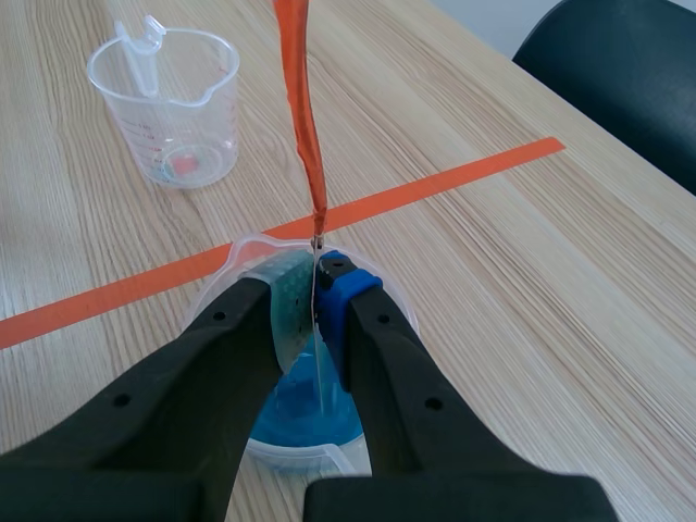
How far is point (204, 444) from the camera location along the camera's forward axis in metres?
0.078

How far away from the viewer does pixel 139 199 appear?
0.324m

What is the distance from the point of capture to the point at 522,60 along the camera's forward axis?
1.805ft

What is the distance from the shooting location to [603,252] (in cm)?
33.1

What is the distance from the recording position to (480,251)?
0.321 metres

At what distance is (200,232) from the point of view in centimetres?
31.0

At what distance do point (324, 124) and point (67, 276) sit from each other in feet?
0.798

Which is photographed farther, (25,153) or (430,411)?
(25,153)

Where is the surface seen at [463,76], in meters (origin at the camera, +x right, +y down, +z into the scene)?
(0.121, -0.202, 0.469)

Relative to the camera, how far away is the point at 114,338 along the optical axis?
0.257 meters

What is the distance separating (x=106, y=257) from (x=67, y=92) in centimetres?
21.1

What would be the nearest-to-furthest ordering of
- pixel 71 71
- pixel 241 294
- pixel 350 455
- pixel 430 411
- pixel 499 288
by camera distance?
pixel 430 411
pixel 241 294
pixel 350 455
pixel 499 288
pixel 71 71

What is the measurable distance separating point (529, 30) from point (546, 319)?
0.496m

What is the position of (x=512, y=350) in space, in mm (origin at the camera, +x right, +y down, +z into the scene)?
(102, 60, 274)

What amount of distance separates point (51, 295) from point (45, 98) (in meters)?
0.226

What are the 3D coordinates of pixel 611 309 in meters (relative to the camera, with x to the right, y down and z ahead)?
(0.183, 0.036, 0.300)

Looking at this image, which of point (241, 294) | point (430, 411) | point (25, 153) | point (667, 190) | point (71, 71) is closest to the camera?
point (430, 411)

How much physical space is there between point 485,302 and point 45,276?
296mm

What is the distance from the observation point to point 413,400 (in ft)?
0.217

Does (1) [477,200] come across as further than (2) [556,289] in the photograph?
Yes

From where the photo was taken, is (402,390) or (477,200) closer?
(402,390)

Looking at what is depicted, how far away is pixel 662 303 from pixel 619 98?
26.9cm

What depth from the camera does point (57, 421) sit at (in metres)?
0.225
